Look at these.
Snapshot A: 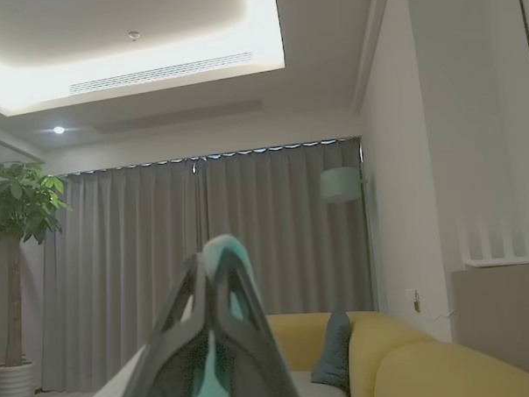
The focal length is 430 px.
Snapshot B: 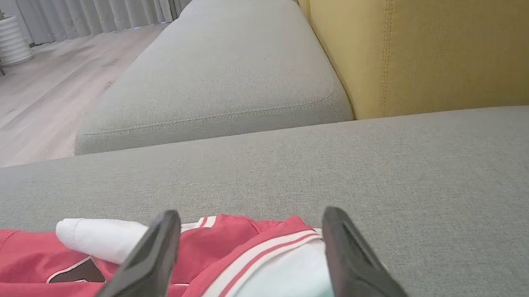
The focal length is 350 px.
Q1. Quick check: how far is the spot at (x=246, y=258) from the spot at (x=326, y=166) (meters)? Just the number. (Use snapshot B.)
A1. 0.19

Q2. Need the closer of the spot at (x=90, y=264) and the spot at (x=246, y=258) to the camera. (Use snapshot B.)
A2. spot at (x=246, y=258)

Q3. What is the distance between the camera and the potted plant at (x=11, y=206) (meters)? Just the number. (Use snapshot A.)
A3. 3.16

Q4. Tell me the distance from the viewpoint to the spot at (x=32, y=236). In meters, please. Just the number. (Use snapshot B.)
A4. 0.31

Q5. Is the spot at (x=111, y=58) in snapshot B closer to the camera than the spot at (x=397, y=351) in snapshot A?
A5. No.

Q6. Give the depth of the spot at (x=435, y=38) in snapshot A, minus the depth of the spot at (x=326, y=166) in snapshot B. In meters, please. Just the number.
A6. 1.50

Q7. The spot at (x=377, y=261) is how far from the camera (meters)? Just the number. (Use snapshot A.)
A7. 3.44

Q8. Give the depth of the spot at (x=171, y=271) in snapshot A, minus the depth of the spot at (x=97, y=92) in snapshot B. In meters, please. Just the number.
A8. 1.70

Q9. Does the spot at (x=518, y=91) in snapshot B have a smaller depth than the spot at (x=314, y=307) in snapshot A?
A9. Yes.

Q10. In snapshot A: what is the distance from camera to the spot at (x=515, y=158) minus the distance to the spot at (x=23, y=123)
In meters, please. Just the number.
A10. -1.92

